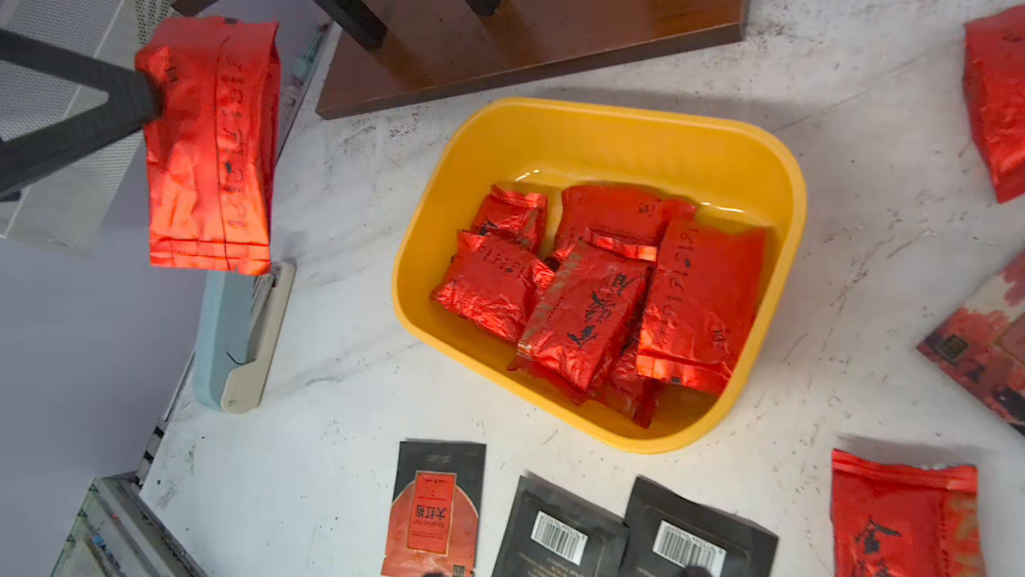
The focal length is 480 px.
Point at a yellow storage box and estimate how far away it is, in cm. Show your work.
Pixel: (621, 114)
Opposite edges: (533, 405), (662, 111)
Apparent span = √((662 − 533)² + (405 − 111)²) = 321 px
Physical span ≈ 16.4 cm
Depth = focal length × physical span / apparent span = 480 × 16.4 / 321 = 24.5 cm
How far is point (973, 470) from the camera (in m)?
0.203
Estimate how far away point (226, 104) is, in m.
0.201
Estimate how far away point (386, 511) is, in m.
0.364
